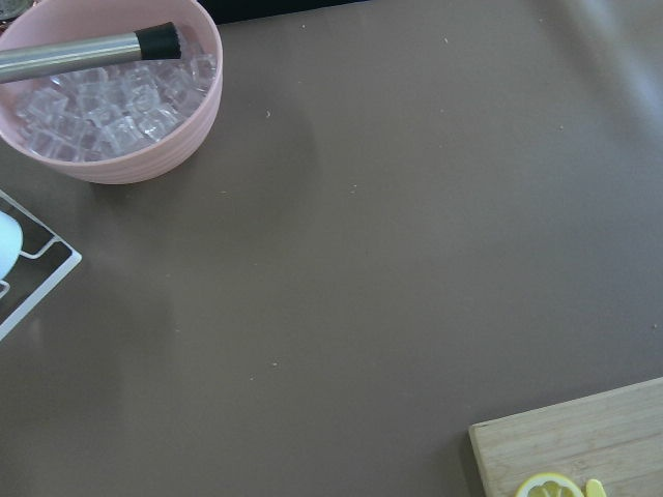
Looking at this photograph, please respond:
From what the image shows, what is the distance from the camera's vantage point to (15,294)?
1.378 feet

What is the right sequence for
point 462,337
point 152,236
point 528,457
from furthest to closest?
point 152,236, point 462,337, point 528,457

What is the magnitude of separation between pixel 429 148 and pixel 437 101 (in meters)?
0.06

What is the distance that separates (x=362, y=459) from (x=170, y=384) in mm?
168

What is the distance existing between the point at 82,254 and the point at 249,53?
272mm

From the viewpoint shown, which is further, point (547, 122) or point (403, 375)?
point (547, 122)

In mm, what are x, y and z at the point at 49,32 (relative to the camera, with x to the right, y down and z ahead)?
(-252, -195, 427)

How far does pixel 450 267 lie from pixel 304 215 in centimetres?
14.4

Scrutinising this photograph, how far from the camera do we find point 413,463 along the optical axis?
383mm

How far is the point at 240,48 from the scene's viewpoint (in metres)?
0.53

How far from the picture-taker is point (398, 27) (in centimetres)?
54.0

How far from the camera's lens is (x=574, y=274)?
44.1 centimetres

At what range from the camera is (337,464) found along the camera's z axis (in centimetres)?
38.2

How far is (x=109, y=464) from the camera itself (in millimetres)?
379

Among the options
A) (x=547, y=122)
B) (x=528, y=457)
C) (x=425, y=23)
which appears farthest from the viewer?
(x=425, y=23)

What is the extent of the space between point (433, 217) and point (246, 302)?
0.630ft

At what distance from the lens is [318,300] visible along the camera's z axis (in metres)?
0.43

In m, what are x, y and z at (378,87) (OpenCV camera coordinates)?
(0.049, -0.174, 0.511)

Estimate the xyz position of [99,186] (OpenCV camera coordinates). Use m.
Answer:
(-0.224, -0.062, 0.464)

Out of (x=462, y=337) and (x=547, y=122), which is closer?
(x=462, y=337)

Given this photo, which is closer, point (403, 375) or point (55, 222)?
point (403, 375)

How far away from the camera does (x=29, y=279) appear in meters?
0.42

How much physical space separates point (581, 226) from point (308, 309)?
27.1 centimetres
